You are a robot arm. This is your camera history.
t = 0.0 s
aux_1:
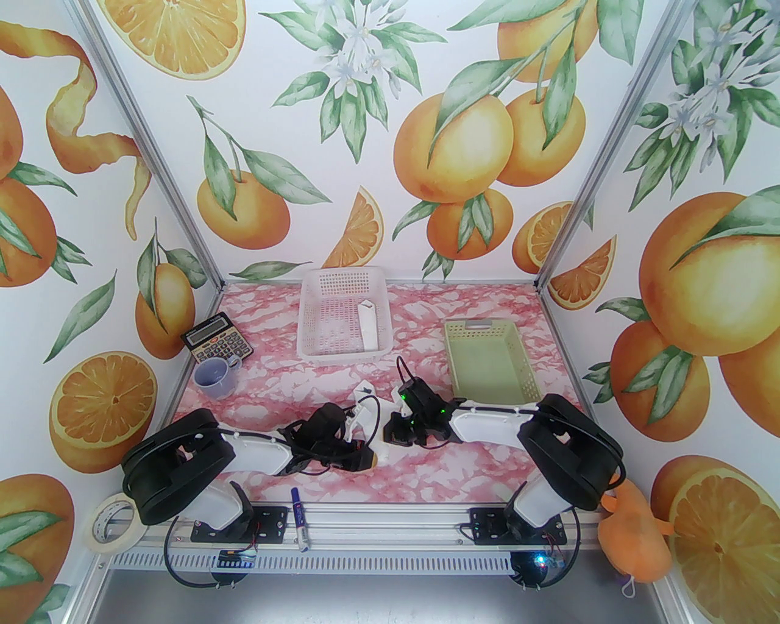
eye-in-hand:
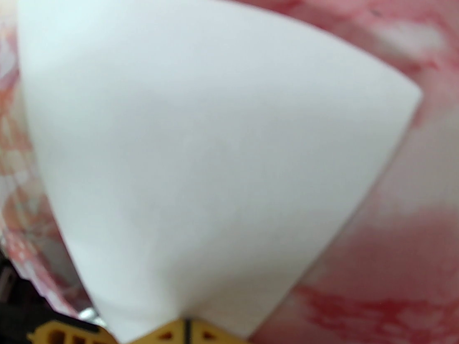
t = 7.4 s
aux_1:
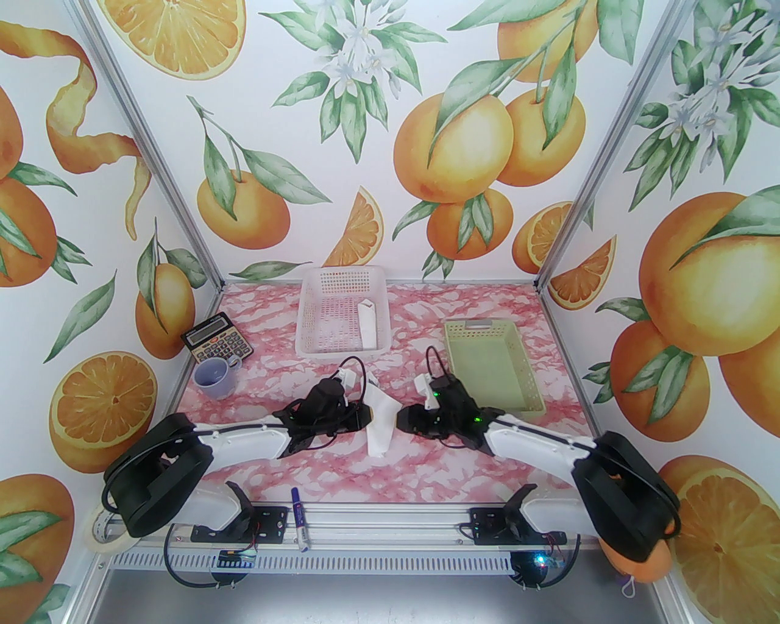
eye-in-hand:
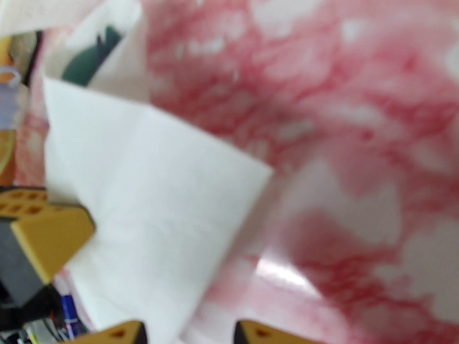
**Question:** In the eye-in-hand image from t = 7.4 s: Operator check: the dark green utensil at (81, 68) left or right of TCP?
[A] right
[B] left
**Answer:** B

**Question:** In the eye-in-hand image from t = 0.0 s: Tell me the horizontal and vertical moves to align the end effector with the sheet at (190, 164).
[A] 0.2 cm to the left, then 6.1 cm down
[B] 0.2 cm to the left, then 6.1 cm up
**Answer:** B

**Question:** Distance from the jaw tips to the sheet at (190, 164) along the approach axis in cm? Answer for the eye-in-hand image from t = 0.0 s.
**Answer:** 0.7 cm

